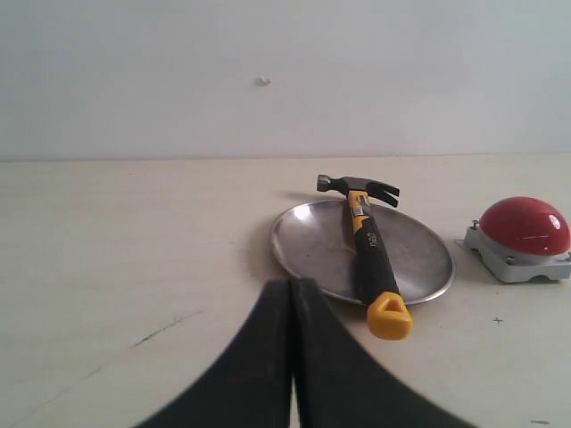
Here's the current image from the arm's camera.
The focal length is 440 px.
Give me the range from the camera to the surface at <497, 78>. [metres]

I'd estimate 0.74 metres.

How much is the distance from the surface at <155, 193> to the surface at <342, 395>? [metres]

I'd say 0.55 metres.

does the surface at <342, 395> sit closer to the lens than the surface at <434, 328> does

Yep.

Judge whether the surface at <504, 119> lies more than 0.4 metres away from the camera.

Yep.

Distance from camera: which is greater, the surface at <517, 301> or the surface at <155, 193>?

I'd go with the surface at <155, 193>.

